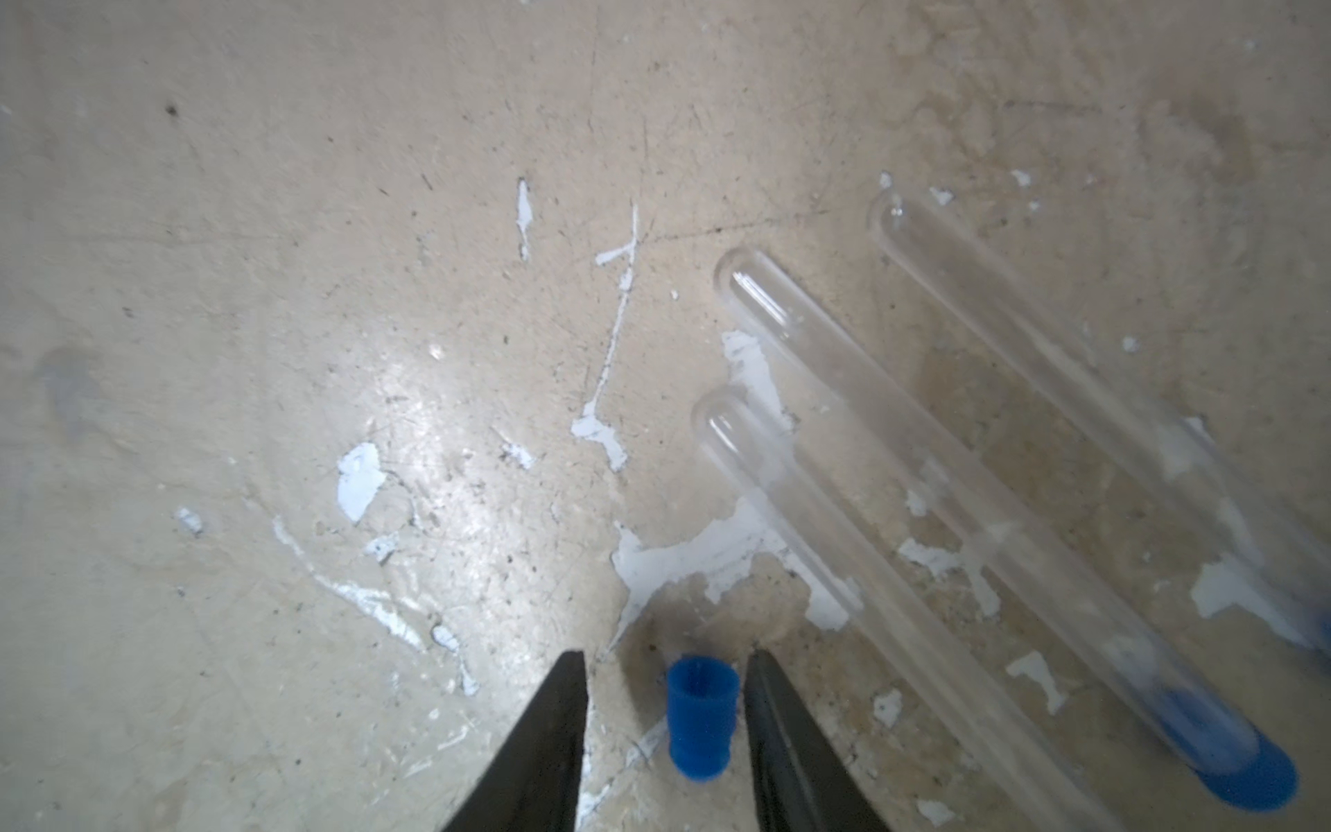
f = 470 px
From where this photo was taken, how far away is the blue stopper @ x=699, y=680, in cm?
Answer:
10.9 cm
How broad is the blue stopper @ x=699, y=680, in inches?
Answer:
0.6 in
